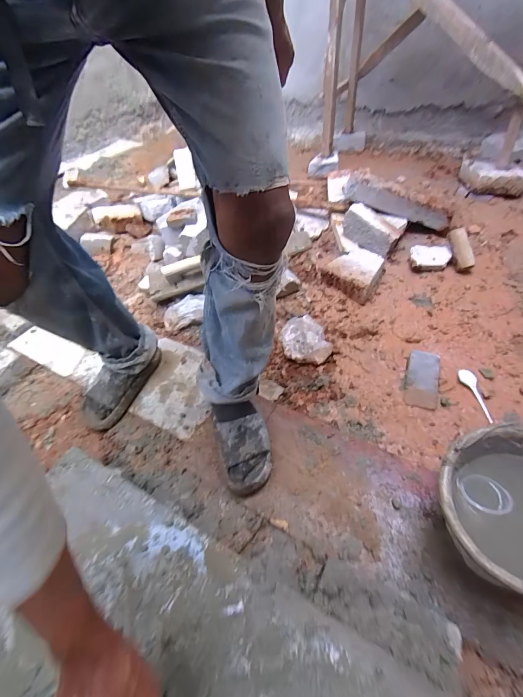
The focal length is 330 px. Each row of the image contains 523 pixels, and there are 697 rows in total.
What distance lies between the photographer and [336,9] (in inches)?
57.36

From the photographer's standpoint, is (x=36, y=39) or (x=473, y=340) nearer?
(x=36, y=39)

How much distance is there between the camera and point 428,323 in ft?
3.259

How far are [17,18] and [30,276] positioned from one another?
13.29 inches

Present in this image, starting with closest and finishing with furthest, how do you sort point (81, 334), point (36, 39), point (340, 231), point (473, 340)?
point (36, 39), point (81, 334), point (473, 340), point (340, 231)

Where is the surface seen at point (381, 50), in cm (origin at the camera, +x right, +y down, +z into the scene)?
(67.0, -166.5, 187.9)

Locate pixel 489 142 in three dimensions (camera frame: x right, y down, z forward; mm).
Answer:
(1171, -1056, 1712)

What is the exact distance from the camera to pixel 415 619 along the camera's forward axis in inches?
18.65

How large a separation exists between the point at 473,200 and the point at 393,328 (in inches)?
36.50

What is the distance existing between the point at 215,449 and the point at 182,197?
1226mm

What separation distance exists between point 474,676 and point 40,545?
0.637 meters

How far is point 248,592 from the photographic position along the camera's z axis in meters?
0.491

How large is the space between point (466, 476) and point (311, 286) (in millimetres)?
763

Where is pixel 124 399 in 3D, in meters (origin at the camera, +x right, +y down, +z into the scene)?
(-0.357, 0.134, 0.860)

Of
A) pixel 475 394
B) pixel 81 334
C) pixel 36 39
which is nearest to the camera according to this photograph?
pixel 36 39

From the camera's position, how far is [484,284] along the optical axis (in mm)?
1089

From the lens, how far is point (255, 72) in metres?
0.385

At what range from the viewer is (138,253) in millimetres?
1394

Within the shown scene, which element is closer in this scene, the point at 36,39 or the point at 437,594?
the point at 36,39

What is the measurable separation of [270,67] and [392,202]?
1.065m

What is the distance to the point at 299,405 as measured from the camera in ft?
2.768

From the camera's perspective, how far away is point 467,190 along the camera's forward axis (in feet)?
5.003

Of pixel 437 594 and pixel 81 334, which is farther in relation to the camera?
pixel 81 334
